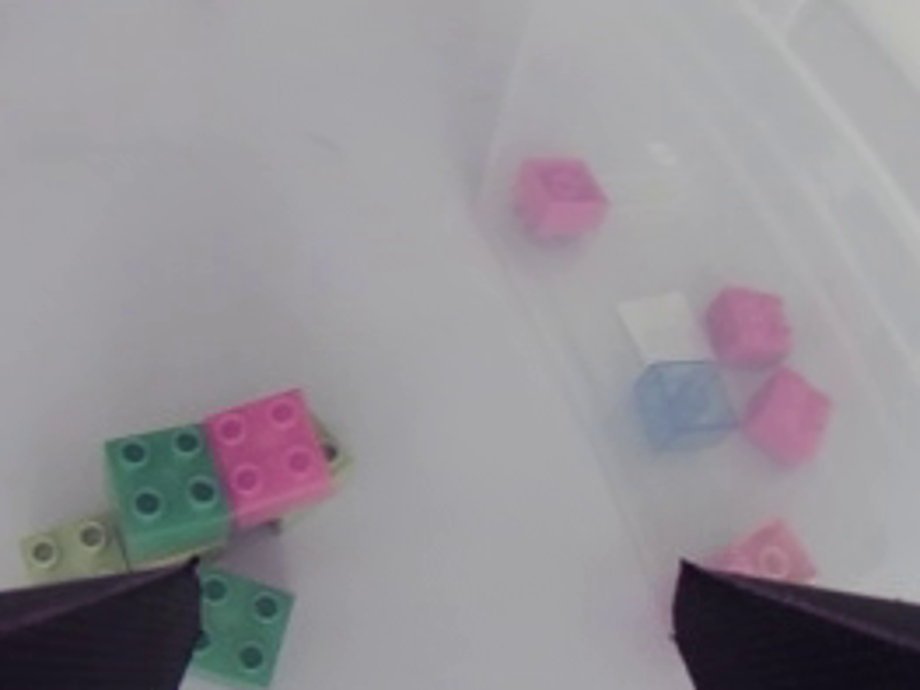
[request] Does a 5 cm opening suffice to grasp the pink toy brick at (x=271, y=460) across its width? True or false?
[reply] true
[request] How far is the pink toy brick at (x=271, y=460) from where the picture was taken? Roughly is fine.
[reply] approx. 23 cm
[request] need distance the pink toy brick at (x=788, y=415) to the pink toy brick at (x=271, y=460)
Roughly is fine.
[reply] approx. 14 cm
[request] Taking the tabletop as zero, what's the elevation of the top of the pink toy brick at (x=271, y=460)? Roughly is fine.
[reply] approx. 5 cm
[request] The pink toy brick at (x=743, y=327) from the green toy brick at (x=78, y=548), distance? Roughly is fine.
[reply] approx. 20 cm
